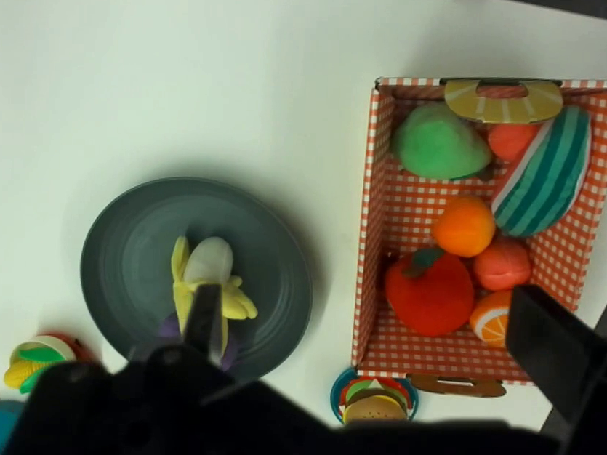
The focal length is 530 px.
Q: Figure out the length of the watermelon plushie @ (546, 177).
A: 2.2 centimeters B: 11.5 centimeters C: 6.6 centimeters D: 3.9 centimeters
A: B: 11.5 centimeters
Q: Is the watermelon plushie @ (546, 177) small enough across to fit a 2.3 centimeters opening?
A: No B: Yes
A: A: No
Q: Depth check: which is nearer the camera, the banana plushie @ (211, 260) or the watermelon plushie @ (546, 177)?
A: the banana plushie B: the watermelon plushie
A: B: the watermelon plushie
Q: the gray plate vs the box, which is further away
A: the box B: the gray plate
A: B: the gray plate
